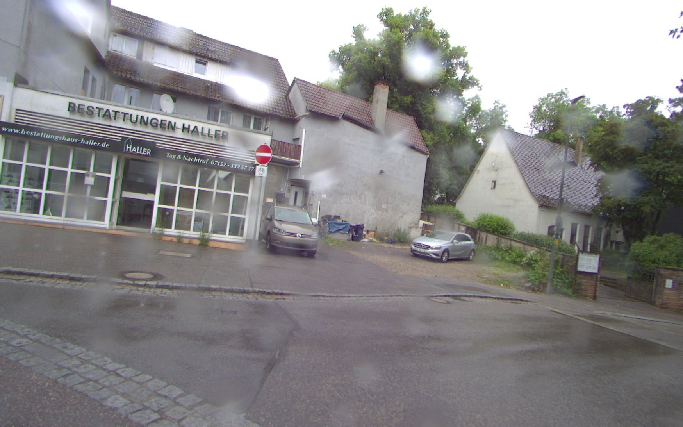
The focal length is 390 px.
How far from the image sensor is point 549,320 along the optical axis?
9284mm

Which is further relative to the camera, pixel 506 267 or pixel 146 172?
pixel 506 267

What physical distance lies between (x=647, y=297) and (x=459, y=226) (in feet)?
34.2

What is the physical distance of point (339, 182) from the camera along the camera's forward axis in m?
24.5

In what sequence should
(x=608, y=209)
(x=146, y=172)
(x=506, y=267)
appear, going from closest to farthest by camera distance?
(x=146, y=172) < (x=506, y=267) < (x=608, y=209)

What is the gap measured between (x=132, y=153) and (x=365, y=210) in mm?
16126

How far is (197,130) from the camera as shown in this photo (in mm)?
12212

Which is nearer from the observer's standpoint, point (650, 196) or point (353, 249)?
point (353, 249)

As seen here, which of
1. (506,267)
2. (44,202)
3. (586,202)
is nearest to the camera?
(44,202)

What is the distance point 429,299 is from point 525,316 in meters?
2.34

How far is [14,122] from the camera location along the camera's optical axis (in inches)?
435

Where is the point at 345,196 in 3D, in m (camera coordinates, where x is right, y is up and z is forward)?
(0.26, 1.04, 24.77)

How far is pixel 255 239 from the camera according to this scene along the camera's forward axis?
1286 centimetres

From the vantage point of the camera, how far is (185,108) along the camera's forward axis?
2161 cm

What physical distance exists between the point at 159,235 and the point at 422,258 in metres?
11.9

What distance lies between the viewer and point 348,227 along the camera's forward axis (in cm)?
2196

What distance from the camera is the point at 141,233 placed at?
12.0m

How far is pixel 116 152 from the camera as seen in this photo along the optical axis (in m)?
11.2

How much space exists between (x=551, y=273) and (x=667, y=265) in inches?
297

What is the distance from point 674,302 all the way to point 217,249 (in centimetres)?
2043

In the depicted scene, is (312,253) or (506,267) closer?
(312,253)

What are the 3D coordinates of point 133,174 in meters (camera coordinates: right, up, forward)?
(-8.58, 1.54, 16.16)

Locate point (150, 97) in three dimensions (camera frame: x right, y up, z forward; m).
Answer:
(-10.14, 5.94, 20.87)
